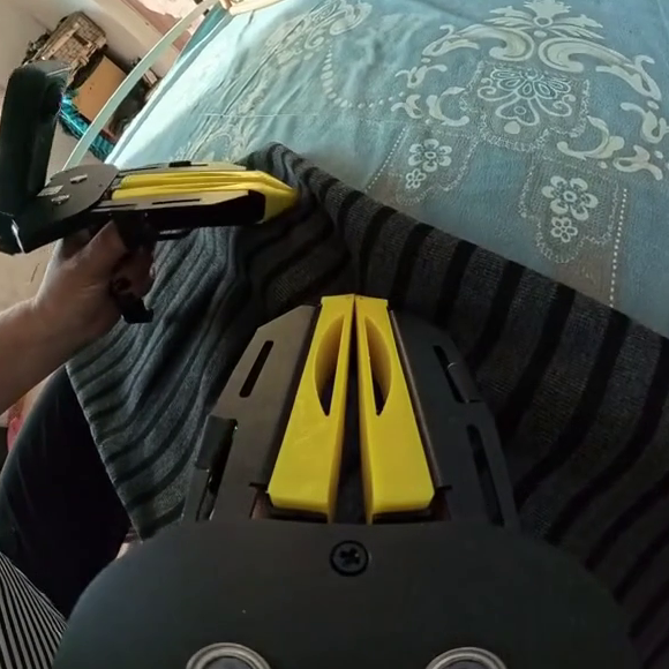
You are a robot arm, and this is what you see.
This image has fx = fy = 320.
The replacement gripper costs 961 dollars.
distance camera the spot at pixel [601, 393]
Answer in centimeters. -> Around 9.4 cm.
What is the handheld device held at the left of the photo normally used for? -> It is used for gripping and picking up objects.
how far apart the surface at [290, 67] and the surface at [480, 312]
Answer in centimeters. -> Straight line: 39.9 cm.
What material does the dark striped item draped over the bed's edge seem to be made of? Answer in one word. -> Fabric
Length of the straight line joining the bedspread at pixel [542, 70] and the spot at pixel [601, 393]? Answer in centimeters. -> 24.3 cm or so.
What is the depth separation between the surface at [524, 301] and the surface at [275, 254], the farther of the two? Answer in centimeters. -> Close to 8.3 cm.
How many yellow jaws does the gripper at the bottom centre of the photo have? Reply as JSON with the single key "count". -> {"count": 2}
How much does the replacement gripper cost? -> 961 dollars
